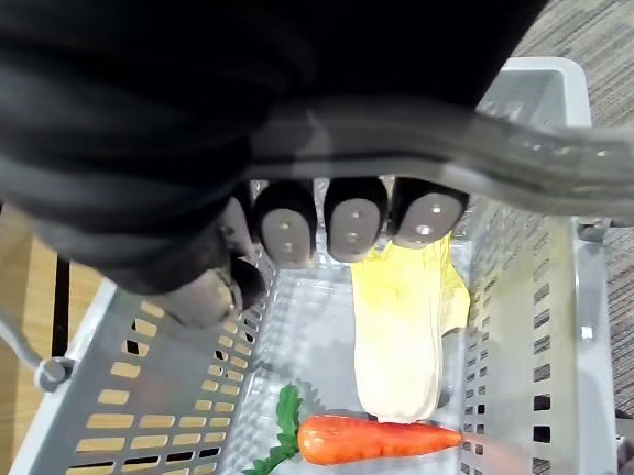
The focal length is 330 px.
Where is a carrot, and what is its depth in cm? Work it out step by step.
Position in the image: (331, 440)
Opposite edges: (297, 440), (461, 440)
Size in the image = 461 - 297 = 164 px
Physical size ≈ 13.7 cm
Depth = focal length · physical size / size in the image = 330 · 13.7 / 164 = 27.6 cm
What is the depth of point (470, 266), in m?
0.31
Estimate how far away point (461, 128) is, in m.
0.07
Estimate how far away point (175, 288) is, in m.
0.08
